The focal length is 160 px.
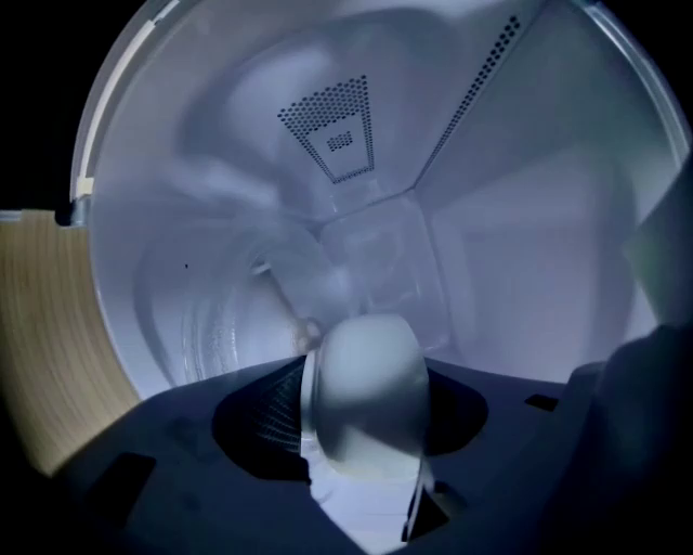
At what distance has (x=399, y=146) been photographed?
136mm

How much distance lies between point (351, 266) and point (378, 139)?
19.6 centimetres

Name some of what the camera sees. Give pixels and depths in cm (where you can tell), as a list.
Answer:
- white bowl (367, 391): 6.7 cm
- glass turntable (227, 324)

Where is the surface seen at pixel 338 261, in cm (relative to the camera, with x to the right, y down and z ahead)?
(-1.9, -2.5, 28.4)

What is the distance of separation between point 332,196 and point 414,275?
0.184 meters

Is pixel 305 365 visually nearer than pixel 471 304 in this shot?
Yes

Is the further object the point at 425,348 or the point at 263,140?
the point at 425,348

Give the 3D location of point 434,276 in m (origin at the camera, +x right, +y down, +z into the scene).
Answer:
(0.148, 0.002, 0.266)

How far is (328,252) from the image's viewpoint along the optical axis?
11.04 inches

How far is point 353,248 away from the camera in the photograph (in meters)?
0.280

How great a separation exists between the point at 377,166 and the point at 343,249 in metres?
0.145

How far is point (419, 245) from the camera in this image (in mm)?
262

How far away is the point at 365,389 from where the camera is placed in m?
0.068

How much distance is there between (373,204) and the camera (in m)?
0.260

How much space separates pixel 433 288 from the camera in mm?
269

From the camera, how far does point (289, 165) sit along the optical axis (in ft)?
0.411

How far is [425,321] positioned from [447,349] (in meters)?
0.071
